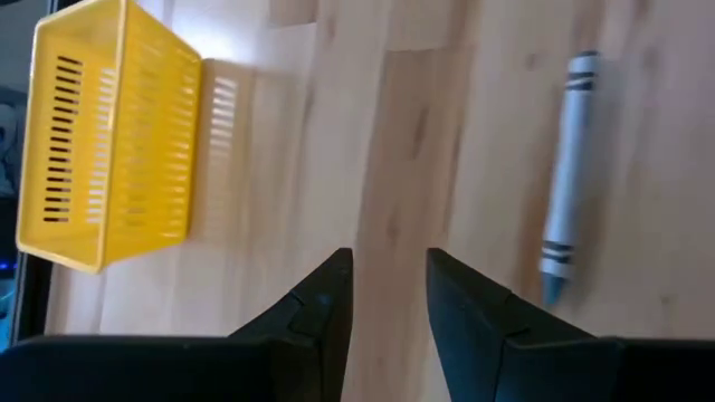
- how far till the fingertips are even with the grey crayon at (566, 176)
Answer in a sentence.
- The grey crayon at (566, 176) lies ahead of the gripper tips, along the gripper axis, by 2.6 cm.
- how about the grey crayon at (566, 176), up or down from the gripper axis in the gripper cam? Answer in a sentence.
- For the jaws to point directly at the grey crayon at (566, 176), the camera frame direction is up.
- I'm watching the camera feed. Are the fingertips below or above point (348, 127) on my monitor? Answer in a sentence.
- In the photo, the fingertips are below point (348, 127).
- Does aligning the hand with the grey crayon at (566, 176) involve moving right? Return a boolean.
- True
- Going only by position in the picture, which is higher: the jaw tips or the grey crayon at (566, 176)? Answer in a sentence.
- In the picture, the grey crayon at (566, 176) appears higher than the jaw tips.
